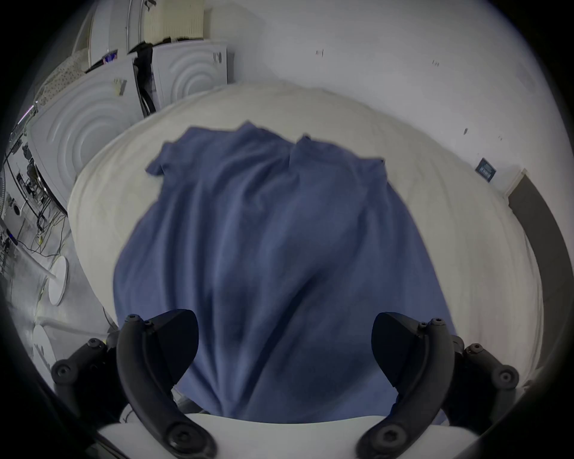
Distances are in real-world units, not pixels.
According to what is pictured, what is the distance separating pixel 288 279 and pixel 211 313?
0.073m

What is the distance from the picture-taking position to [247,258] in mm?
155

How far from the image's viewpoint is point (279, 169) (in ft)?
0.728

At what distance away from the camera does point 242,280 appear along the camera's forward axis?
0.465 ft

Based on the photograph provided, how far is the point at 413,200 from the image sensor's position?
23.1 centimetres

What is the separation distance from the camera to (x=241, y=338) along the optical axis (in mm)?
114

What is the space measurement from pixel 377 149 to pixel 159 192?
0.422 meters

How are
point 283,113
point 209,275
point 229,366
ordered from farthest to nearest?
point 283,113
point 209,275
point 229,366

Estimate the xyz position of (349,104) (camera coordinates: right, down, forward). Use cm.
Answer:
(27.7, -56.4, 59.0)

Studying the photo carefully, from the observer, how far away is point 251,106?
1.313 ft

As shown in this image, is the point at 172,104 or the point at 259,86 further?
the point at 259,86

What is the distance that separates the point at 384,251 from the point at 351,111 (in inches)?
23.09

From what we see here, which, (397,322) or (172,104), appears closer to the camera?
(397,322)

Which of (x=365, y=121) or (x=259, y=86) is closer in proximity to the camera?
(x=365, y=121)

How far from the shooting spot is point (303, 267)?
0.150m

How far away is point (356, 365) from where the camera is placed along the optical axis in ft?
0.346

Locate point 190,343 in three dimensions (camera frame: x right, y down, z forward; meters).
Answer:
(-0.053, 0.062, 0.070)

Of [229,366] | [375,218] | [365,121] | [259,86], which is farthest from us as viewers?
[259,86]

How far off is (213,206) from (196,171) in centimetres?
7.7

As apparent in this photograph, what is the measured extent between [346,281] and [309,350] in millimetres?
71

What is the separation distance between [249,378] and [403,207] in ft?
0.915

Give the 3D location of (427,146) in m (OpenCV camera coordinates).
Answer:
(0.553, -0.332, 0.464)

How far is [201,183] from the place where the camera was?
0.200 metres
